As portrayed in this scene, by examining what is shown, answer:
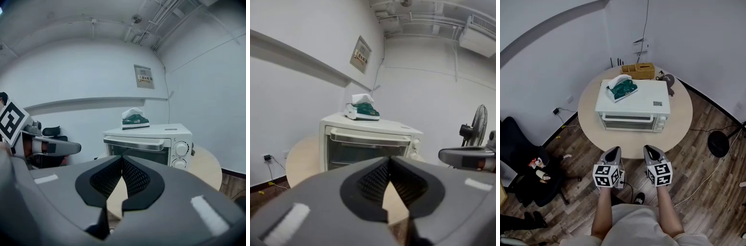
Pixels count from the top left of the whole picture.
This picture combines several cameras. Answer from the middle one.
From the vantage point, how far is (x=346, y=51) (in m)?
0.96

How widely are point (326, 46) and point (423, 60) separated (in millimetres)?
1836

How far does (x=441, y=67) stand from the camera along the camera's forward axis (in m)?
1.24

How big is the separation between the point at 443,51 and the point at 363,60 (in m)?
1.82

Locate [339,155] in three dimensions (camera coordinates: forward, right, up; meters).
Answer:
(0.407, -0.166, -0.156)

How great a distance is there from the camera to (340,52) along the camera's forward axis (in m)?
0.89

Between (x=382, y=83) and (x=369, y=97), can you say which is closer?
(x=369, y=97)

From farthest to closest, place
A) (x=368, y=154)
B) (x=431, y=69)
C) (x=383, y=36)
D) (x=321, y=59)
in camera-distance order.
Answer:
(x=383, y=36) > (x=431, y=69) > (x=321, y=59) > (x=368, y=154)

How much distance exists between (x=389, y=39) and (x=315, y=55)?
6.761 ft

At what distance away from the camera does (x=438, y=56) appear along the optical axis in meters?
1.22

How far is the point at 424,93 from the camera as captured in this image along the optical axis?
145.3cm

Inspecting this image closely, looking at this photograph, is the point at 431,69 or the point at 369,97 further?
the point at 431,69

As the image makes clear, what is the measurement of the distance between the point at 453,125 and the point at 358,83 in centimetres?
198.6

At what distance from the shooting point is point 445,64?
118.6cm

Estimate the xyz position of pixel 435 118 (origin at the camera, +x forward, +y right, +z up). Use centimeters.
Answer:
(140.0, 119.6, 6.0)

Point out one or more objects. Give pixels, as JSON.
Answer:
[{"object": "oven", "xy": [368, 145]}]

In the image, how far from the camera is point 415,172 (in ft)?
0.21

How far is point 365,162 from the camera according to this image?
0.304 ft
